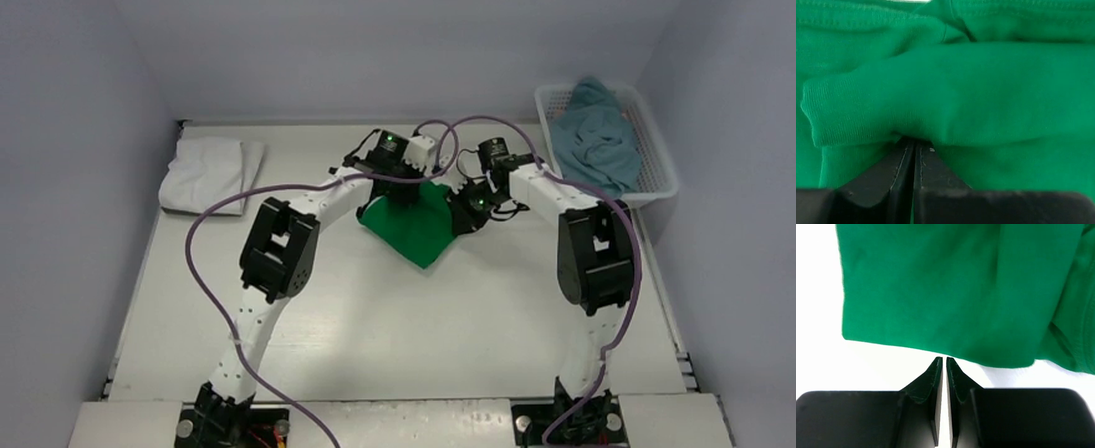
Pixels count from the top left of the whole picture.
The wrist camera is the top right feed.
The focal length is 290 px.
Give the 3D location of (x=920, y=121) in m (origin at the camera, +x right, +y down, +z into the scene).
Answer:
(-0.011, 0.004, 0.124)

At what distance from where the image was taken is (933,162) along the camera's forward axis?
101 mm

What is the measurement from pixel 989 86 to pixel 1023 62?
0.021 m

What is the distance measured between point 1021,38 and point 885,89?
0.233ft

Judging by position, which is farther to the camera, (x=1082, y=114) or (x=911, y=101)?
(x=1082, y=114)

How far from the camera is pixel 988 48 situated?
13.5 centimetres

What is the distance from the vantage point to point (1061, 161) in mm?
157

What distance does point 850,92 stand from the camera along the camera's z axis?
12.2 centimetres

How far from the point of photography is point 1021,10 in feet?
0.430

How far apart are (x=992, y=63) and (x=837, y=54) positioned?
2.84 inches

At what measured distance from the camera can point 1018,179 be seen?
0.154 m

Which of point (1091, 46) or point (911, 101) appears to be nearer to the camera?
point (911, 101)

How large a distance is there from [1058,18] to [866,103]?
95mm

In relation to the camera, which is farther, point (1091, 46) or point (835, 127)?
point (1091, 46)

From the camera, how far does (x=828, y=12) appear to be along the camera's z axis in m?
0.125

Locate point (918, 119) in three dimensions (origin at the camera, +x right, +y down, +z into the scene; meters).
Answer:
(-0.012, 0.003, 0.124)

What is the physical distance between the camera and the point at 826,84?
12.2 cm
